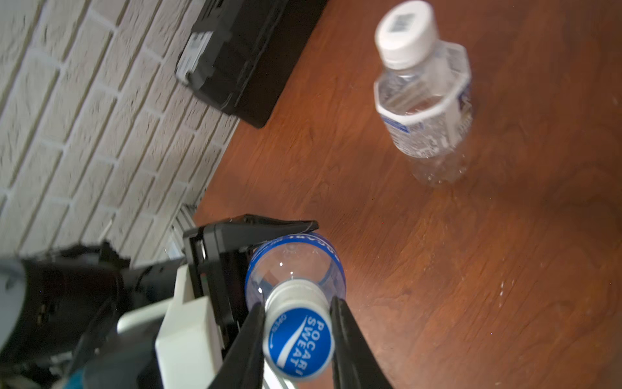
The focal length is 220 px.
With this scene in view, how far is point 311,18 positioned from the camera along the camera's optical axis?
50.5cm

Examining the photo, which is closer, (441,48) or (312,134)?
(441,48)

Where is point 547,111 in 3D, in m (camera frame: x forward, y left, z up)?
(0.236, -0.268, 0.080)

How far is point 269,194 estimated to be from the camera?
0.469m

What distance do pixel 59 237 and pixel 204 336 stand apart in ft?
2.227

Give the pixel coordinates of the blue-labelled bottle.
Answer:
(296, 263)

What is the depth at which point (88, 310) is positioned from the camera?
13.8cm

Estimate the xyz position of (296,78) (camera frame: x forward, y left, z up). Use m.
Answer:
(0.508, 0.008, 0.243)

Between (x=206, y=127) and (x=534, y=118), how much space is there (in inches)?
26.39

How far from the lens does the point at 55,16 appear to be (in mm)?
395

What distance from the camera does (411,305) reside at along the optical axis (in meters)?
0.265

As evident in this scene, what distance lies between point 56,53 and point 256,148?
1.321 feet

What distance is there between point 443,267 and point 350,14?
18.81 inches

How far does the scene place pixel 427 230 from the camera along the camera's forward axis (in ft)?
0.902

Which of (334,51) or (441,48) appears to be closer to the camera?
(441,48)

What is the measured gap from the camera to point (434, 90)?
0.469ft

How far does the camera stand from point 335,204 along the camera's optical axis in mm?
365

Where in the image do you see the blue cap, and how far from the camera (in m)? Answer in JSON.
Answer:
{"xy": [297, 343], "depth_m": 0.080}

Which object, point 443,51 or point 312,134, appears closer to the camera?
point 443,51
